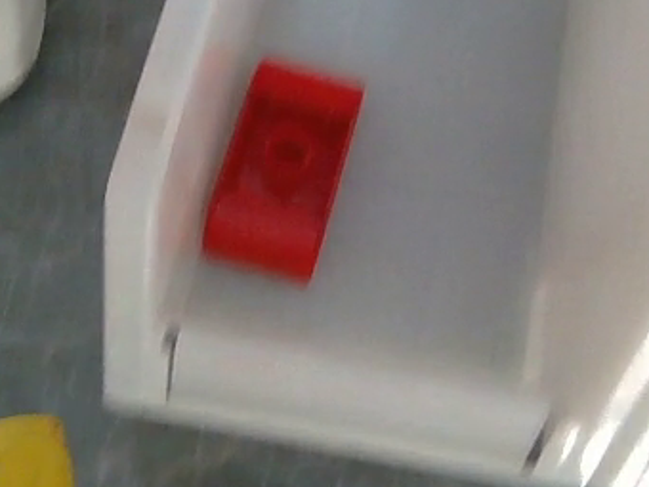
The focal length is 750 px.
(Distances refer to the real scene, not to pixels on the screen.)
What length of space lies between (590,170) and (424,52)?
0.226 feet

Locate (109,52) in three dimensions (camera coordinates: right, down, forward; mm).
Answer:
(-67, -60, 235)

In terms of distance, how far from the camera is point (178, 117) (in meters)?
0.15

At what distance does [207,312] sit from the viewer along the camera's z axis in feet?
0.72

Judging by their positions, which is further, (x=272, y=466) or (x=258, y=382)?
(x=272, y=466)

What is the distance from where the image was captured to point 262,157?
0.680 feet

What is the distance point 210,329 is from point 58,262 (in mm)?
68

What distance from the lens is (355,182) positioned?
9.05 inches

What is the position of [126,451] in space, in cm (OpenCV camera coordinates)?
(-5.4, 5.6, 21.3)

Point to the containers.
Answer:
[625,426]

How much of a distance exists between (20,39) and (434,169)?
12.5 centimetres

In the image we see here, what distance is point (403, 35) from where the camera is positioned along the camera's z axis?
240 mm

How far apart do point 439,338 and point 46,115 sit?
0.14 metres

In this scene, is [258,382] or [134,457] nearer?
[258,382]

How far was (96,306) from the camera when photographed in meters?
0.22

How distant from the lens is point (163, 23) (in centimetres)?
15.6

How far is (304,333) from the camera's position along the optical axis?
0.721 feet

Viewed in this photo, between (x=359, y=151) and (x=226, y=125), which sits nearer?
(x=226, y=125)
